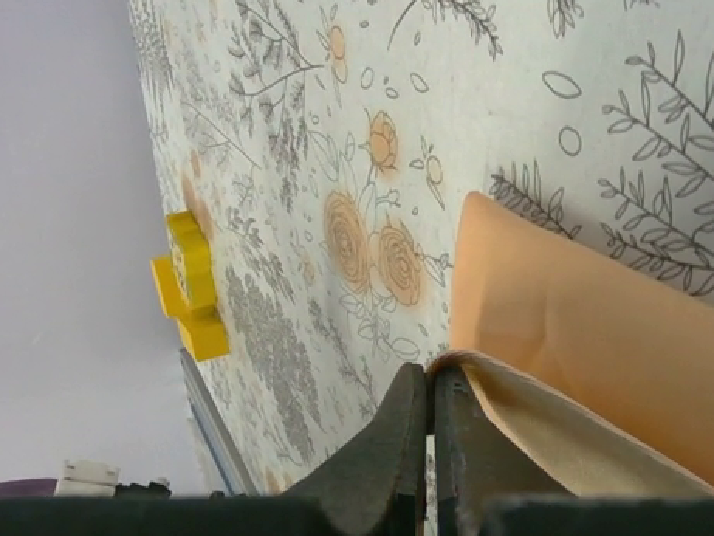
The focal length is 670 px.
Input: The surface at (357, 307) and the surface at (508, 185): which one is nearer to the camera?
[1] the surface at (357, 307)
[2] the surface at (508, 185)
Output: [2] the surface at (508, 185)
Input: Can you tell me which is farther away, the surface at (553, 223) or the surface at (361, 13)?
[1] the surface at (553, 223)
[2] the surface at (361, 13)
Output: [2] the surface at (361, 13)
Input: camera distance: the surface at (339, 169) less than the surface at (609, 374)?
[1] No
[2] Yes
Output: [1] No
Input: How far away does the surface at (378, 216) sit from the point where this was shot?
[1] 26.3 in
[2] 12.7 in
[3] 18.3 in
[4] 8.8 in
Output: [4] 8.8 in
